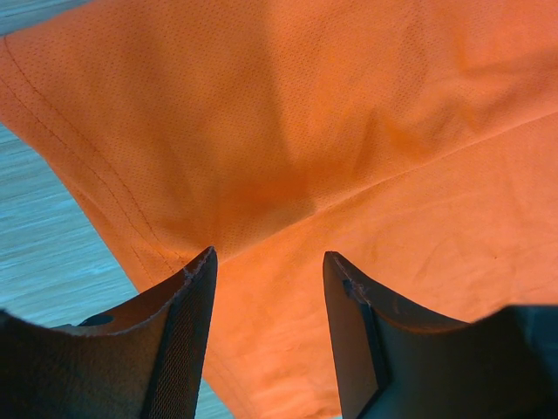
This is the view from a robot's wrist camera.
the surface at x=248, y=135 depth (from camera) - 15.1 cm
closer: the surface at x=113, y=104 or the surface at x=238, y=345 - the surface at x=113, y=104
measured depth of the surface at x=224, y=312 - 21.0 cm
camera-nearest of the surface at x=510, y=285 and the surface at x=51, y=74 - the surface at x=51, y=74
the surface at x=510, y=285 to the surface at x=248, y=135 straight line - 24.4 cm
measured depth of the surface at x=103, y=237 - 16.5 cm
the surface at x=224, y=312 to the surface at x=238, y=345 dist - 3.5 cm
